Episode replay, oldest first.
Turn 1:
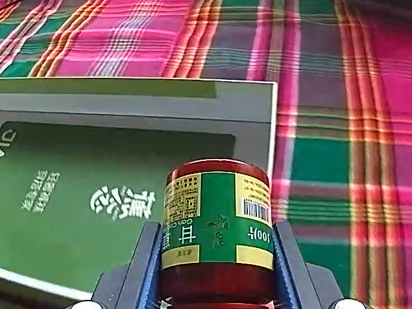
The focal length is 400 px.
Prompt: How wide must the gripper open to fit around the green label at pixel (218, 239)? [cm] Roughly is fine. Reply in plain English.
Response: The real-world width of the green label at pixel (218, 239) is close to 3 centimeters.

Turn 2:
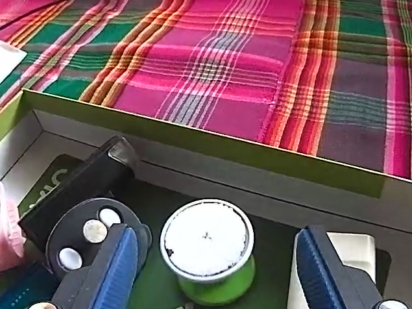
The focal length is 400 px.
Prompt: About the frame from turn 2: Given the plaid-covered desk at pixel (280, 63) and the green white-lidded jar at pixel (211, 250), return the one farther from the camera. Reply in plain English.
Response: Checking the plaid-covered desk at pixel (280, 63) against the green white-lidded jar at pixel (211, 250), the farther from the camera turns out to be the plaid-covered desk.

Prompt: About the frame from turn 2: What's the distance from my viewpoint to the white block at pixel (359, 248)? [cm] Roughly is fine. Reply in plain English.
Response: From where the picture was taken, the white block at pixel (359, 248) is about 14 centimeters away.

